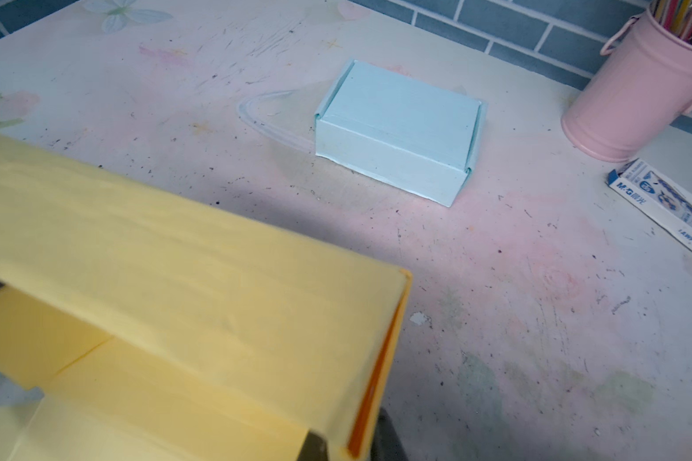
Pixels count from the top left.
### Ignoring the half of the frame that the pink cup is missing from, which half remains to look at, right or left?
A. left B. right
B.

### Which half of the frame is the worse place to drop a tool that must not touch the part of the yellow paper box @ (x=199, y=328), left or right?
A. left B. right
A.

### Swinging the camera left or right would put the pink cup closer to the centre of view. Which is it?
A. left B. right
B.

